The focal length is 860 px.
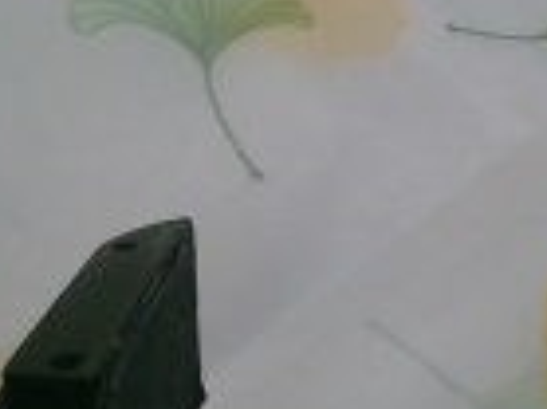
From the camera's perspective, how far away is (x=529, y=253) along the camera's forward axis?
0.656ft

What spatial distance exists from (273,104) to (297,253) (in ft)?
0.124

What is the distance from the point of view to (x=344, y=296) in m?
0.184

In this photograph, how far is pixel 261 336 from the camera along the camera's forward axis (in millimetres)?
177

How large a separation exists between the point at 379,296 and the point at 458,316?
1.9 centimetres

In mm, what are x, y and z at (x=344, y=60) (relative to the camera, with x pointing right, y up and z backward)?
(18, 35, -213)

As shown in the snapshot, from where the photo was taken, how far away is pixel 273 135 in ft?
0.652

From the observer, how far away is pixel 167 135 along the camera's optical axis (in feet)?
0.632

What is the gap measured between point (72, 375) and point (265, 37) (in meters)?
0.149

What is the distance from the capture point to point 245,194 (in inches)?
7.49

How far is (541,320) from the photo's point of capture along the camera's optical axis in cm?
19.2

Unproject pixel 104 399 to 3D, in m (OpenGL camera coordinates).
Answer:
(-0.014, -0.017, -0.073)

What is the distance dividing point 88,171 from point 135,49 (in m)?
0.033

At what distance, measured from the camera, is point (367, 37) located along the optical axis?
0.218m

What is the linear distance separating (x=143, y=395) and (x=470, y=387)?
0.115 meters

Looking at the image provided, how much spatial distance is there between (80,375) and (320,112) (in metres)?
0.140

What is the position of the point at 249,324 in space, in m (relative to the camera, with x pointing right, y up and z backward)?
(-0.005, -0.025, -0.177)

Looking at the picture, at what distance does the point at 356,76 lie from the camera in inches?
8.33
